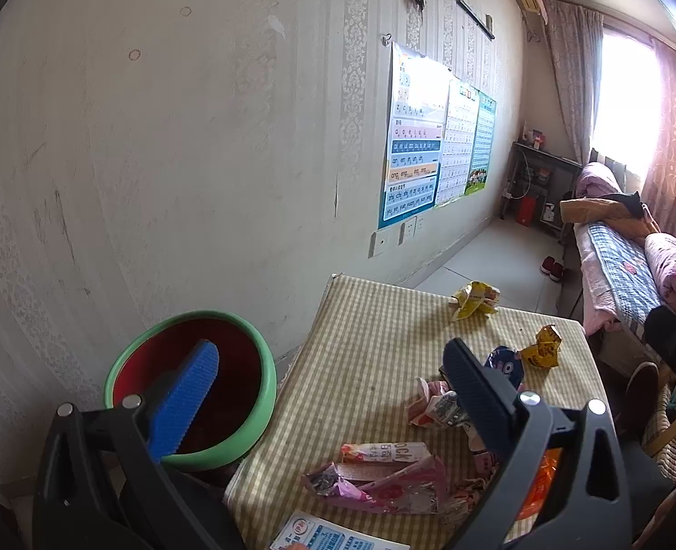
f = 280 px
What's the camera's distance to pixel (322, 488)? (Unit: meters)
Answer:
Roughly 0.182m
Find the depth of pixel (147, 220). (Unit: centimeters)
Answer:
Roughly 38.0cm
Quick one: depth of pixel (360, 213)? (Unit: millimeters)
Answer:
Roughly 786mm
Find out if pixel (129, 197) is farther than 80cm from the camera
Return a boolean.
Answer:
False
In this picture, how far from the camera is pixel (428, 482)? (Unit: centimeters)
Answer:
Roughly 20.9cm
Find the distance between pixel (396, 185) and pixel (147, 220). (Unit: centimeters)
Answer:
Roughly 72.4cm
